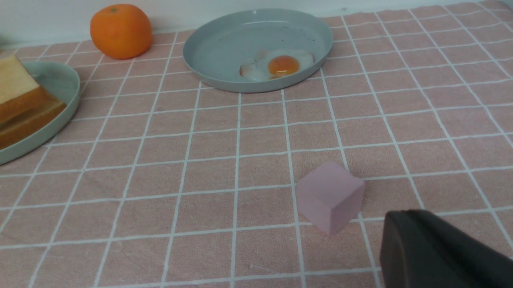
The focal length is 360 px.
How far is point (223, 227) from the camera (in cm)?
28.1
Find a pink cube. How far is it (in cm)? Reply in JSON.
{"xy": [328, 189], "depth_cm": 25.0}
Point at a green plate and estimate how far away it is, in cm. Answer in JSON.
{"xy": [56, 76], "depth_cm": 46.5}
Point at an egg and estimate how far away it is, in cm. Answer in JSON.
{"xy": [273, 64], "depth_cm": 43.4}
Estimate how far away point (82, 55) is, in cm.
51.8
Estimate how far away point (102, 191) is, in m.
0.32
